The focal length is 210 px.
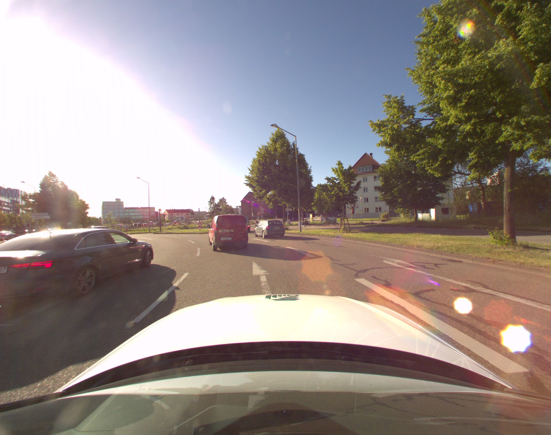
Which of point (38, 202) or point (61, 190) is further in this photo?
point (61, 190)

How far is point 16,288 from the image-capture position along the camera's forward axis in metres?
3.24

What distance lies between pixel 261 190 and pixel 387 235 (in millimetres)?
16020

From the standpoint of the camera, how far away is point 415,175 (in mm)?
18989

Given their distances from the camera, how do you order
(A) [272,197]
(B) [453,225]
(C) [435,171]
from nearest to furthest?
1. (C) [435,171]
2. (B) [453,225]
3. (A) [272,197]

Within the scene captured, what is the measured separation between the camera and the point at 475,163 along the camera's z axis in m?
9.44

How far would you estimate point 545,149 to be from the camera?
6226 mm

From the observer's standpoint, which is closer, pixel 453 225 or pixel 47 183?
pixel 453 225

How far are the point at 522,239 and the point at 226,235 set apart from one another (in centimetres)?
1293

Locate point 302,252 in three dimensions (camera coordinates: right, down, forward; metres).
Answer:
(0.96, 1.51, 8.61)

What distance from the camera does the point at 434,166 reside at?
9165mm

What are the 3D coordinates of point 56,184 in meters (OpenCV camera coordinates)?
(-52.71, -7.35, 48.78)

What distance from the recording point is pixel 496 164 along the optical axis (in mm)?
8856

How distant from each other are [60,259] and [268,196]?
80.3 feet

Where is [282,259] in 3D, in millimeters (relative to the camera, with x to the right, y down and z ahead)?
(117, 1584, 7603)

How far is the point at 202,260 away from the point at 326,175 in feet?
43.4

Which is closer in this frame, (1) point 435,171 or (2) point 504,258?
(2) point 504,258

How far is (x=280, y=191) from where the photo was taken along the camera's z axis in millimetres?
21691

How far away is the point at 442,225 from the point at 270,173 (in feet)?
53.6

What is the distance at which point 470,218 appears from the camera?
15.6m

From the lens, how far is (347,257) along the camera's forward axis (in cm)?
743

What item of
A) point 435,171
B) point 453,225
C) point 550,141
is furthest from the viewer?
point 453,225

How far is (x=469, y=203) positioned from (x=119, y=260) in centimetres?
2897
